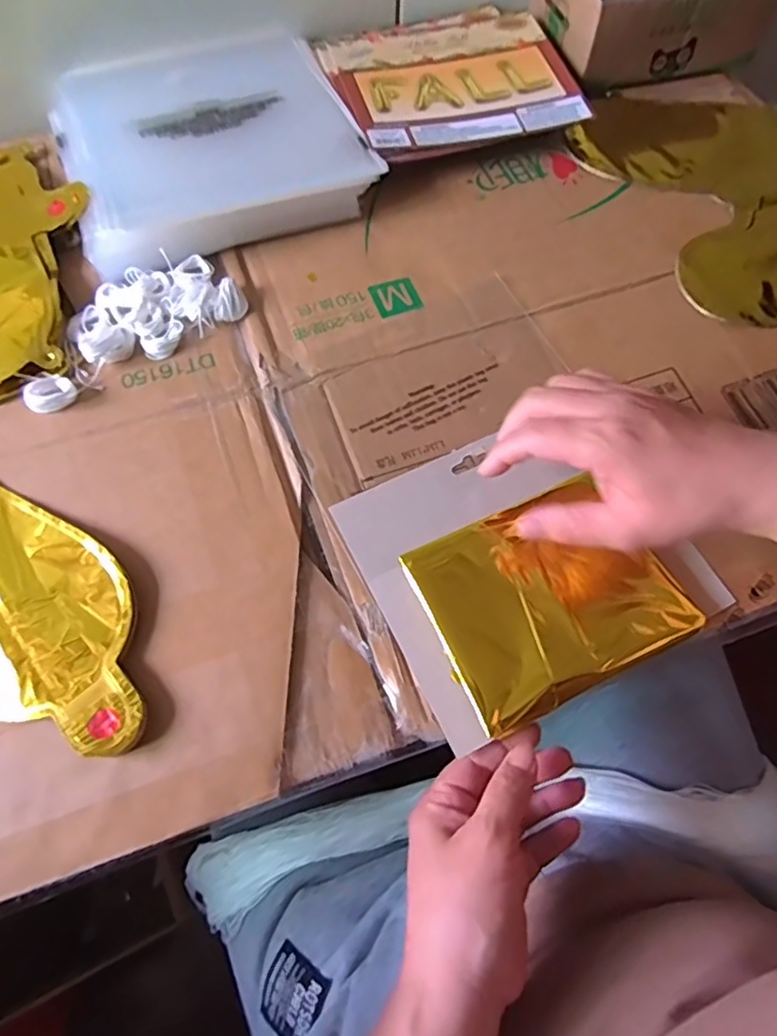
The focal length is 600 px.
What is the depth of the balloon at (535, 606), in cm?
35.1
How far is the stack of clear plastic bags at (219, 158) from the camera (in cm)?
48.4
